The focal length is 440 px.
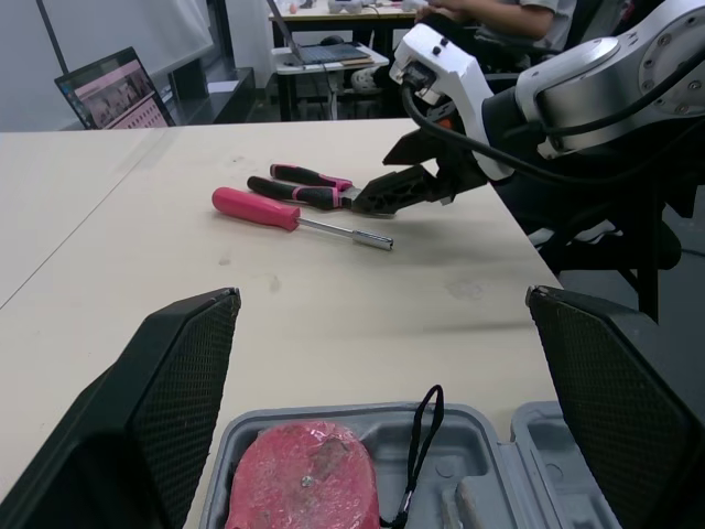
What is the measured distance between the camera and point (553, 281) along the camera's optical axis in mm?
315

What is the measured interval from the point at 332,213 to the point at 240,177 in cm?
14.0

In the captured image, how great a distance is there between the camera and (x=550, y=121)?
0.900 feet

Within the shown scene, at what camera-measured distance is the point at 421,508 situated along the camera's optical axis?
177 millimetres

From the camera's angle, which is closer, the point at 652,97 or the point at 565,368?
the point at 565,368

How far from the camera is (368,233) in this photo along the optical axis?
1.183 ft

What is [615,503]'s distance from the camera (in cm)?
6.9

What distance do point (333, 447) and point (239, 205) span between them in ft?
0.846

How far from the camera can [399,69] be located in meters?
0.296

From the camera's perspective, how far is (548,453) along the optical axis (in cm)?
19.0

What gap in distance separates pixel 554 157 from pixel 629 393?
0.257 meters

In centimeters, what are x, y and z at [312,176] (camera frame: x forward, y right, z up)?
(42.5, -3.6, 8.8)

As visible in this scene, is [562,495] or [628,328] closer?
[628,328]

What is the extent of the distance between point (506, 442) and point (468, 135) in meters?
0.198

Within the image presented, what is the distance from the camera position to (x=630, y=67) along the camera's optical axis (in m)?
0.243

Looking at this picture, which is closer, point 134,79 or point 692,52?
point 692,52

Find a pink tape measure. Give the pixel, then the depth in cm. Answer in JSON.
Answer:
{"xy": [303, 478], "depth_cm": 18.6}

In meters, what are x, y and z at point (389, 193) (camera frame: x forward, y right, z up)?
(0.366, 0.034, 0.061)
